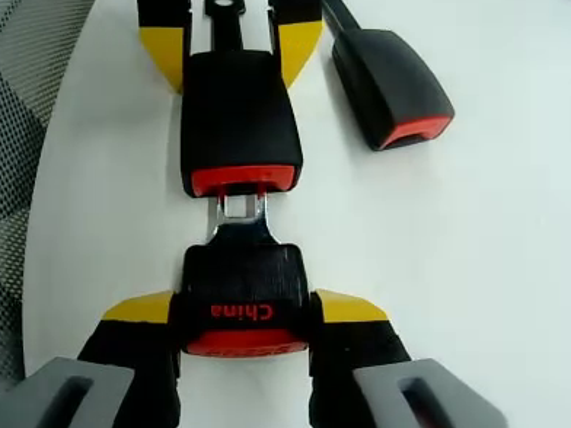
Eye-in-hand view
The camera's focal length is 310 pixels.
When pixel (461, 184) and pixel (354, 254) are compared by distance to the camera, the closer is pixel (354, 254).
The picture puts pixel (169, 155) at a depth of 14.9 cm.
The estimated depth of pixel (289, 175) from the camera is 13.3 cm.
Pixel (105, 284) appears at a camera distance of 12.6 cm.
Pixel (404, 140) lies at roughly 16.8 cm from the camera.
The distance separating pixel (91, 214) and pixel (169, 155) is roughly 5.2 cm.
